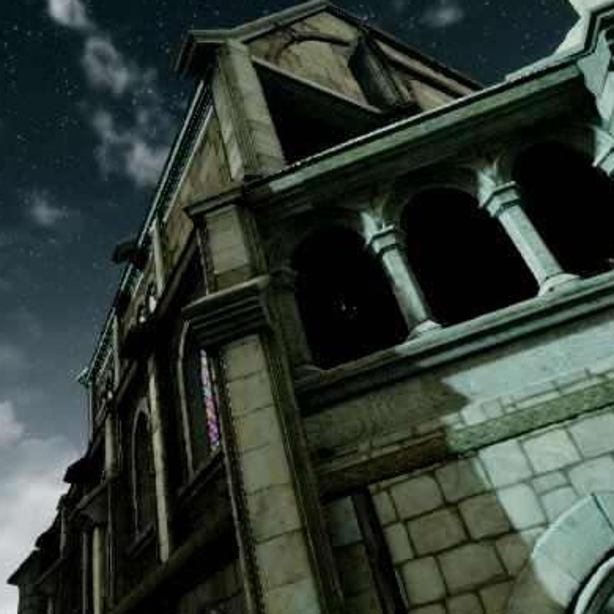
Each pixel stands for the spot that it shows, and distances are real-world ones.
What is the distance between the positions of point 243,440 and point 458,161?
4008 millimetres

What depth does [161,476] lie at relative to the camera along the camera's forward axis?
6483 millimetres

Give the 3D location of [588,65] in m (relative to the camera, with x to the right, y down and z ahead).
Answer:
(3.07, -2.63, 5.49)

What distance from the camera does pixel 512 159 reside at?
5.86 m

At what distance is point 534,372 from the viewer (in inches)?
171

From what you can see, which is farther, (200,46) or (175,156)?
(175,156)

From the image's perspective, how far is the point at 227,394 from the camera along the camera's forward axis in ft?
14.7

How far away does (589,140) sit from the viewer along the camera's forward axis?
18.6 feet

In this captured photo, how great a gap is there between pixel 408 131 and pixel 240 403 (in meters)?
3.70

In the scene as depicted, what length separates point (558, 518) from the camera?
140 inches

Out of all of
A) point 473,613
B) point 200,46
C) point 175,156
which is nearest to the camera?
point 473,613

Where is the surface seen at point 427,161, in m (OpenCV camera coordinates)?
(1.40, -1.68, 5.84)

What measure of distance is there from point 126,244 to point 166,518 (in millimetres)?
9427

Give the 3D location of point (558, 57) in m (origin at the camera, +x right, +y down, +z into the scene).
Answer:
(2.93, -2.90, 5.88)

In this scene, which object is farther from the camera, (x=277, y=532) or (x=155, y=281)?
(x=155, y=281)

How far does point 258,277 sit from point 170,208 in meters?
8.20

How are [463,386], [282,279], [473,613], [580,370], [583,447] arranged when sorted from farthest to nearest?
[282,279]
[463,386]
[580,370]
[583,447]
[473,613]

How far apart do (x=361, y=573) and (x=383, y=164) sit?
4294mm

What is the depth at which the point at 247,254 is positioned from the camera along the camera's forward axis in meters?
5.52

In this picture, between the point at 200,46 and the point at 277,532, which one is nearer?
the point at 277,532

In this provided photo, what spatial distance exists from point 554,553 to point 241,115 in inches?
321

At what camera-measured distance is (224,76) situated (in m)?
9.76

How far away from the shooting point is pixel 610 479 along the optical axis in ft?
11.8
